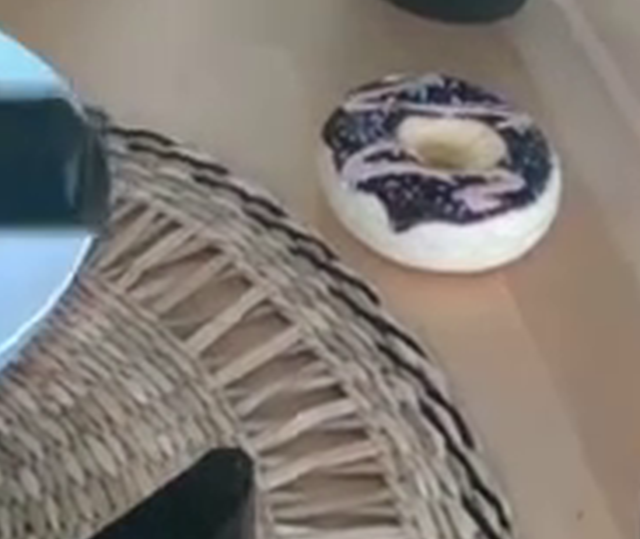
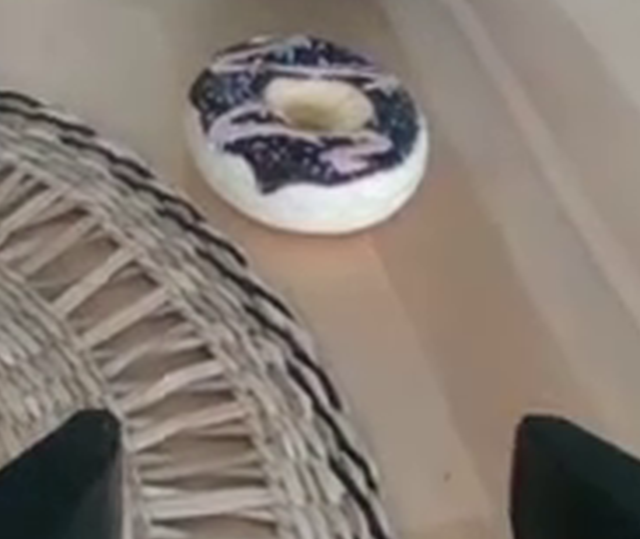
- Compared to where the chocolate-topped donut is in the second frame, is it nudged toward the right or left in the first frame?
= right
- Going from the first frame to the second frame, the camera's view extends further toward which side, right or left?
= right
